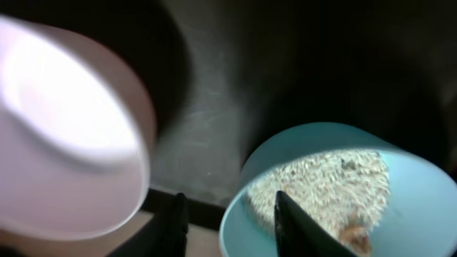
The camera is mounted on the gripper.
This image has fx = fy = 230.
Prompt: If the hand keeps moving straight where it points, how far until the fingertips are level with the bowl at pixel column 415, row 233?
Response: 1.1 inches ahead.

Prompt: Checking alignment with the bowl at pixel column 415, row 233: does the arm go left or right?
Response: From what I can see, right.

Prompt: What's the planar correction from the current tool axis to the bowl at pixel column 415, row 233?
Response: It's 4.4 inches to the right and 1.7 inches down in the gripper's frame.

